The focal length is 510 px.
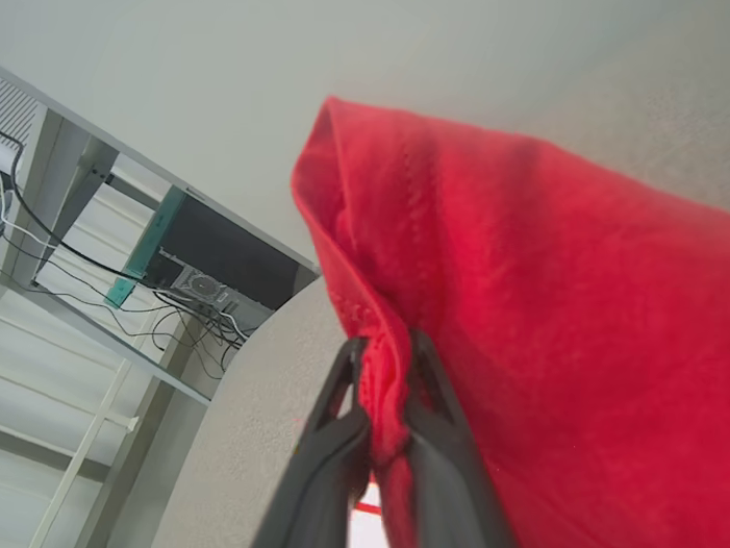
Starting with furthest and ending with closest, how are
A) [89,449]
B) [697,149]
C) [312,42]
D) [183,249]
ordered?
[89,449], [183,249], [312,42], [697,149]

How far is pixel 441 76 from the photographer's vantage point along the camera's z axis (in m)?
0.65

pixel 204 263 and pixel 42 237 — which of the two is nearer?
pixel 42 237

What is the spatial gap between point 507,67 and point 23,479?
2509mm

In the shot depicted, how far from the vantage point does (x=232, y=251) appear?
1.65 meters

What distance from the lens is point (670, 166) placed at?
0.24 m

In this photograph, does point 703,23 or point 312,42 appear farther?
point 312,42

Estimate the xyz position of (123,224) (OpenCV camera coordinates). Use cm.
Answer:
(-114.8, -23.1, 249.0)

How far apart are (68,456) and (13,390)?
374 millimetres

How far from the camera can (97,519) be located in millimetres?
2199

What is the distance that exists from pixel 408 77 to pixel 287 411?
436mm

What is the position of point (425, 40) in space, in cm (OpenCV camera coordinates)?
(7.1, -27.4, 61.8)

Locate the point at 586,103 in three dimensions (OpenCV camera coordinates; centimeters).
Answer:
(14.5, -11.1, 33.7)

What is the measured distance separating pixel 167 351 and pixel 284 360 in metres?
2.03

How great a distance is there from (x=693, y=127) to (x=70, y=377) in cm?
260.2

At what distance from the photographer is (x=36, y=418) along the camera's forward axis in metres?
2.24

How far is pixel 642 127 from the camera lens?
27.3 centimetres

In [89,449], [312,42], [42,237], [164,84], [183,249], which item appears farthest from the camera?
[89,449]

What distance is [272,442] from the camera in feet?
1.52

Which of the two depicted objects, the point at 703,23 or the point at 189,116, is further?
the point at 189,116

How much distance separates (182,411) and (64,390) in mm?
545

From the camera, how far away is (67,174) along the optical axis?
3.449 feet

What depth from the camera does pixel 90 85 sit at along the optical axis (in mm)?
781
